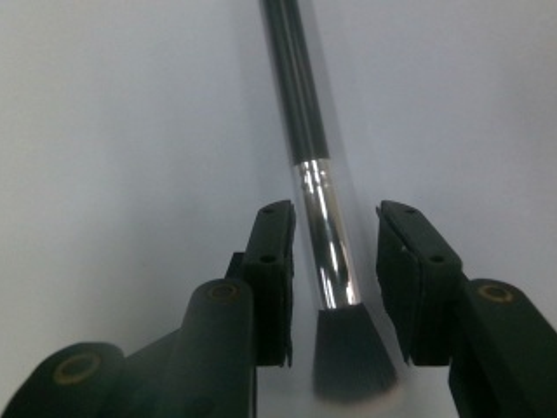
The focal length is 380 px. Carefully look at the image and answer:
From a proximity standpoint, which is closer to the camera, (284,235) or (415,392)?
(284,235)

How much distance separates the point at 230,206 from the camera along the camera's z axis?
131mm

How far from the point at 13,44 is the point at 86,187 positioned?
0.061 meters

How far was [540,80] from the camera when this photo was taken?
0.389 ft

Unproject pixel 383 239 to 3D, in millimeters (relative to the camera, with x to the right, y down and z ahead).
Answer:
(25, 7, 87)

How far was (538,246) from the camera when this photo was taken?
4.60 inches

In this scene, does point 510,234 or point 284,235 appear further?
point 510,234

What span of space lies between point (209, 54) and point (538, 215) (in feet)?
0.406

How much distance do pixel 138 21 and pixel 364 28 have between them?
8.1cm

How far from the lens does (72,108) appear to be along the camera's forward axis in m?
0.141

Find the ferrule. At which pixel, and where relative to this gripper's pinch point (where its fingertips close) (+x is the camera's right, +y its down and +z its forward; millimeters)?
[317,199], offset (-4, -9, 7)

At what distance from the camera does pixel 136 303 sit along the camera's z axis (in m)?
0.135

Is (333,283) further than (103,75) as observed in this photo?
No

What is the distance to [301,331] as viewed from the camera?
126 mm

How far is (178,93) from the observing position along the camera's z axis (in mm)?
136

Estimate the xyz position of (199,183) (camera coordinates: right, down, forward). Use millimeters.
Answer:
(-27, -9, 133)

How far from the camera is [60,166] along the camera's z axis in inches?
5.55

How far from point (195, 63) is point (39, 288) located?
3.85 inches
